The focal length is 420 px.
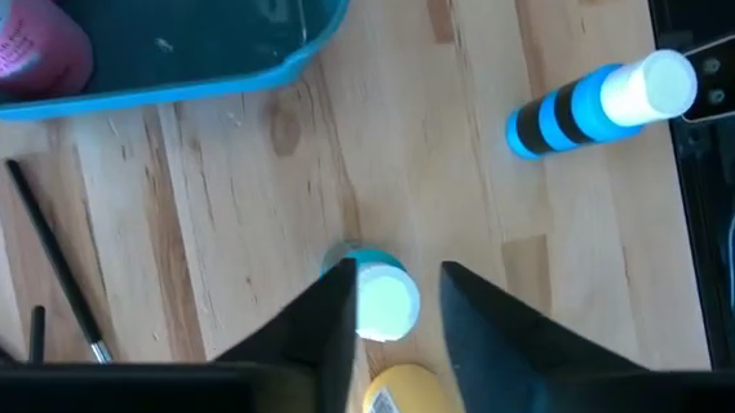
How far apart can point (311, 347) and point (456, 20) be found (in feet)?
0.806

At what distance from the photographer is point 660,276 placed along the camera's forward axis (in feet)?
0.906

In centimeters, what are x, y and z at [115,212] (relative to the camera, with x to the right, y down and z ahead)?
(-13.6, 0.3, 22.3)

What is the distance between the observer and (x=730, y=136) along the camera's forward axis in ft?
0.834

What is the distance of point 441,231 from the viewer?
25.3 centimetres

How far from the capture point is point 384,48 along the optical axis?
25.0 centimetres

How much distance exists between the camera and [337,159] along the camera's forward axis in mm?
244

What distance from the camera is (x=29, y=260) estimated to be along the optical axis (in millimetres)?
216

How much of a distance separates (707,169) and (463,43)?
0.183 meters

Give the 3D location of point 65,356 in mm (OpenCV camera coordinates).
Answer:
(-161, 80, 217)

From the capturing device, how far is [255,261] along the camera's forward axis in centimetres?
23.5

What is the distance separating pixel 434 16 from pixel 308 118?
10.0cm

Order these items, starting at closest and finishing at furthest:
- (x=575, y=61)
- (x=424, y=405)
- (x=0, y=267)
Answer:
1. (x=424, y=405)
2. (x=0, y=267)
3. (x=575, y=61)

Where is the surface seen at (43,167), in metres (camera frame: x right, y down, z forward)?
(-0.172, -0.021, 0.218)

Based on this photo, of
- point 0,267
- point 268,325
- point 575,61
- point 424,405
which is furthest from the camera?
point 575,61

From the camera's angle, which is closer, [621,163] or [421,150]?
[421,150]

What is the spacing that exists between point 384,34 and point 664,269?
238 millimetres

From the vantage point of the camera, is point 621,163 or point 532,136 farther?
point 621,163

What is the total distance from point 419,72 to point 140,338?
0.219 metres

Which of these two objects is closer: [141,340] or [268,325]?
[268,325]

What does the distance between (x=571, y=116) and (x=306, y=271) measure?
0.160 m

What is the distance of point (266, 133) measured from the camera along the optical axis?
0.237m

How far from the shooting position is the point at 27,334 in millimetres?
215
